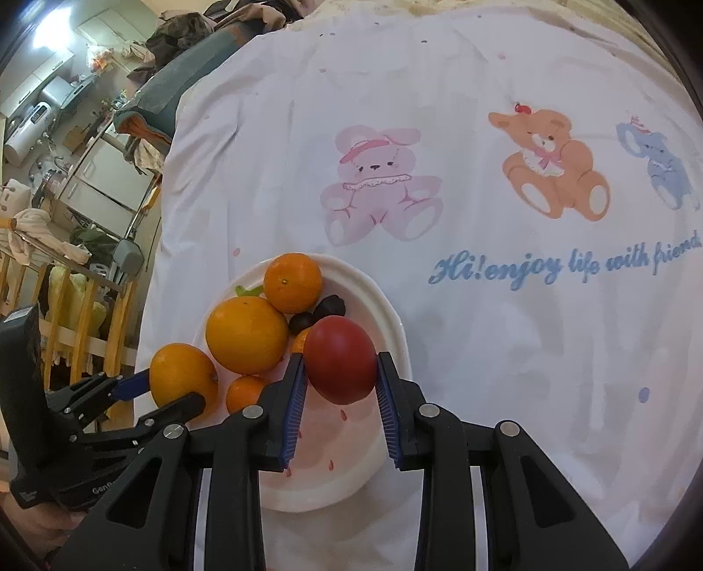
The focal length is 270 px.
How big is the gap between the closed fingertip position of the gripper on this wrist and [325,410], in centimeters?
7.5

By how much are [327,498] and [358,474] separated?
0.027 metres

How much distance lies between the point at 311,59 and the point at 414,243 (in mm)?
360

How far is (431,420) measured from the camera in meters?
0.069

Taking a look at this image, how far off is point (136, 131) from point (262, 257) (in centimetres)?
38.5

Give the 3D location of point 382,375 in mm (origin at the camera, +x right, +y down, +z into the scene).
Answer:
(16, 32, 99)

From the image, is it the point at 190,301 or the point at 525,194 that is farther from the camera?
the point at 190,301

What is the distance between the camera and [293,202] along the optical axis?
25.3 cm

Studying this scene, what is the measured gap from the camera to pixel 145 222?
174.4 centimetres

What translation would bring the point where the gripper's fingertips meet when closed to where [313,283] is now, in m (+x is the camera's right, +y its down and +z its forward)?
(-0.020, -0.042, 0.061)

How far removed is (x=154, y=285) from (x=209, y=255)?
0.109 meters

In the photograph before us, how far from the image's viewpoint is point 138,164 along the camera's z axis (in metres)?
0.593

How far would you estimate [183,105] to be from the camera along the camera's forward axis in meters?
0.341

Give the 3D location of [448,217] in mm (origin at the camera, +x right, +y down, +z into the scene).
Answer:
(80, -55, 184)

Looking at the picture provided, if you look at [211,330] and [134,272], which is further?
[134,272]

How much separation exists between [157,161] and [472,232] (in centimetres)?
83.3

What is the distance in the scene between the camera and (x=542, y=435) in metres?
0.112

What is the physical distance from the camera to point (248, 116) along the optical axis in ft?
1.235

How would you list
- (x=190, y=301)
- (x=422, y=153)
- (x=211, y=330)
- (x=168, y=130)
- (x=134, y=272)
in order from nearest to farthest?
(x=211, y=330) < (x=422, y=153) < (x=190, y=301) < (x=168, y=130) < (x=134, y=272)

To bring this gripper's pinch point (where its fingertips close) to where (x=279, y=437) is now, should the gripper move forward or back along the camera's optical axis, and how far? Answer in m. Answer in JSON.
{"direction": "back", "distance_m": 0.061}

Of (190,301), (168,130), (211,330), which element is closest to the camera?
(211,330)

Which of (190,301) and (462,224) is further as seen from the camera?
(190,301)

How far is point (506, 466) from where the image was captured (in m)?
0.048

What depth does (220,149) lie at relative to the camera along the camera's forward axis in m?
0.353

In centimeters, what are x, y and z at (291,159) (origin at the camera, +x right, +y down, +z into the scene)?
(-5.5, -14.7, 27.2)

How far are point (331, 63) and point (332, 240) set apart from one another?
0.311m

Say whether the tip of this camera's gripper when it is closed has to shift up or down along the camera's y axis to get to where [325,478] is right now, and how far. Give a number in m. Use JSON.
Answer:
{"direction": "down", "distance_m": 0.089}
